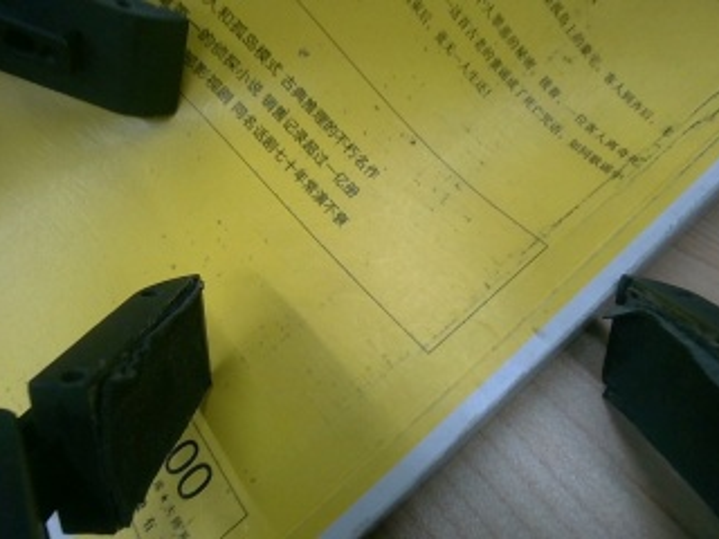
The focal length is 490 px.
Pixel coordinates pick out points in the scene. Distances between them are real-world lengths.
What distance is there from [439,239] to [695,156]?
51 mm

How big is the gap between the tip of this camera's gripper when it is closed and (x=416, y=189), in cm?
2.5

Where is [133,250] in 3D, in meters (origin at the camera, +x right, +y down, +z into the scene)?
(-0.052, -0.004, 0.113)

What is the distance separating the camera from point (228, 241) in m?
0.11

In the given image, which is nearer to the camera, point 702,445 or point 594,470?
point 702,445

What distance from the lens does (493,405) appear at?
0.08 m

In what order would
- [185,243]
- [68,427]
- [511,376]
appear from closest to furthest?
[68,427] < [511,376] < [185,243]

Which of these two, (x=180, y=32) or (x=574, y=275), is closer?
(x=574, y=275)

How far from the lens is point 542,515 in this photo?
9.1 centimetres

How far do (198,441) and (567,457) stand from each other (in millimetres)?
71

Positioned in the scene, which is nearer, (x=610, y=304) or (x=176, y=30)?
(x=610, y=304)

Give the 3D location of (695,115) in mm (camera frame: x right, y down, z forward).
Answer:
(67, -31, 96)

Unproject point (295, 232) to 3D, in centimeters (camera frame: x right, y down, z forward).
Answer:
(-1.4, -0.8, 10.4)

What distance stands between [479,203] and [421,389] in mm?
40

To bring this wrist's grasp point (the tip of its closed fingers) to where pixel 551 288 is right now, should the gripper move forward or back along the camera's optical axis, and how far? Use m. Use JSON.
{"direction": "back", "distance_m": 0.024}

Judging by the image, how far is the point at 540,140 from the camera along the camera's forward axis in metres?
0.10

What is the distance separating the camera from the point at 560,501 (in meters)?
0.09

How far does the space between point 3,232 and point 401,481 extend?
11.3cm

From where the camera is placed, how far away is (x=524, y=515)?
0.09 metres

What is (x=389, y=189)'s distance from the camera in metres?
0.10

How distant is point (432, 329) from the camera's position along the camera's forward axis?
0.297 feet

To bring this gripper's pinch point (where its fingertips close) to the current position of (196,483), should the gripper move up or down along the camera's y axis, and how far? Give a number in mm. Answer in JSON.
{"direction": "down", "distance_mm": 32}

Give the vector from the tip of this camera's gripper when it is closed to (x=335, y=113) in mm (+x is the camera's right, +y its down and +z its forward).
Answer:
(-16, -43, 1)

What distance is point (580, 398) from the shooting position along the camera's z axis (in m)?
0.10

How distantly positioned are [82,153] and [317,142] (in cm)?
7.2

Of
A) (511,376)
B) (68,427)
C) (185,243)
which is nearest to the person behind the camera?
(68,427)
